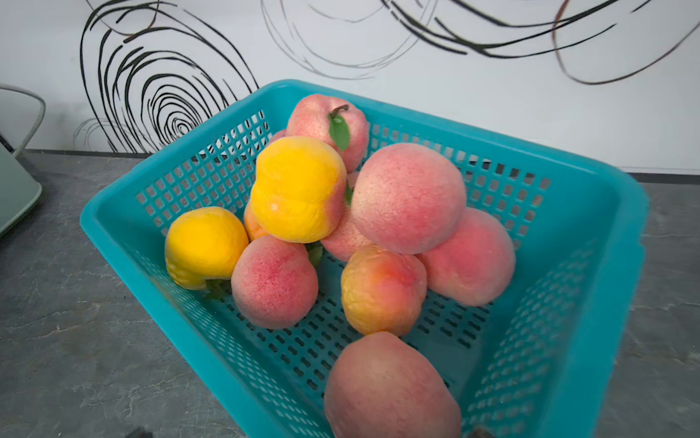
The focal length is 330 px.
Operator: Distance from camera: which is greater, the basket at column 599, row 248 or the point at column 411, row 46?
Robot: point at column 411, row 46
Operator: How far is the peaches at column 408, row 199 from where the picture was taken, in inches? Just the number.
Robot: 8.0
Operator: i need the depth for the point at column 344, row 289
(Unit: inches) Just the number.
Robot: 9.8
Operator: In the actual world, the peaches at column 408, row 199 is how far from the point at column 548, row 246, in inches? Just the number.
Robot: 5.8
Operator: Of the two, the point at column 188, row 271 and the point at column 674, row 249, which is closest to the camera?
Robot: point at column 188, row 271
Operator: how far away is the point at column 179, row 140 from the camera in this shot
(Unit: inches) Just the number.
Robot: 12.3
